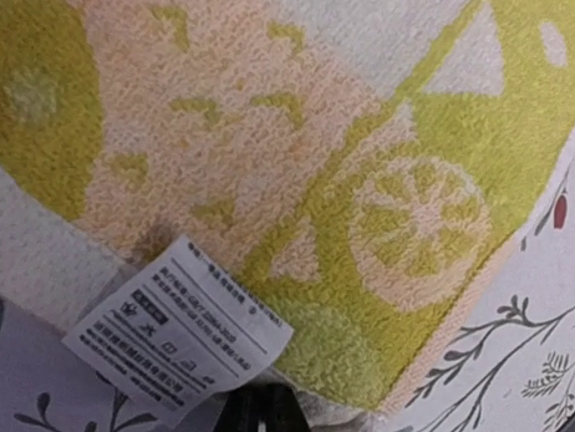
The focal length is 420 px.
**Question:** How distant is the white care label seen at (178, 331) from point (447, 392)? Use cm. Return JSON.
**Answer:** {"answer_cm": 8.3}

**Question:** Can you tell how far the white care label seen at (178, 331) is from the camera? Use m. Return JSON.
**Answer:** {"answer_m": 0.087}

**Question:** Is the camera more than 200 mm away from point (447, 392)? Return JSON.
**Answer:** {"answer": false}

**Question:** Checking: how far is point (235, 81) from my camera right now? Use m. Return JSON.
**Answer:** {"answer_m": 0.080}

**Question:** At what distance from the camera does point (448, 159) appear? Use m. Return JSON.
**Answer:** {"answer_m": 0.096}

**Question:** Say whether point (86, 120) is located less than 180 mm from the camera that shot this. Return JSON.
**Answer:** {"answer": true}

